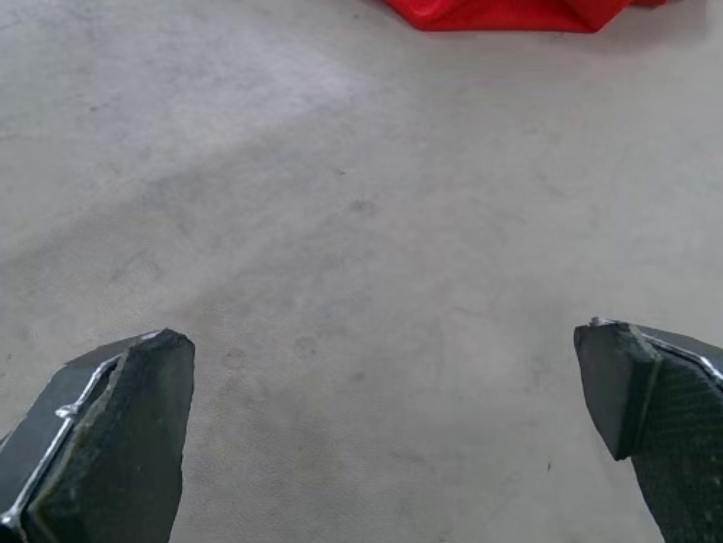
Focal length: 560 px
Q1. Estimate the distance between the camera and pixel 279,266. In cm, please. Number only.
A1. 12.9

Q2. In this picture, how far from the camera is pixel 200,98? In cm, please. Number only.
A2. 15.9

Q3. Has pixel 712,2 got more than 10cm of space between it and the camera?
A3. Yes

Q4. Quick check: how far is pixel 712,2 from pixel 428,68? In cm, please. Number only.
A4. 11.4

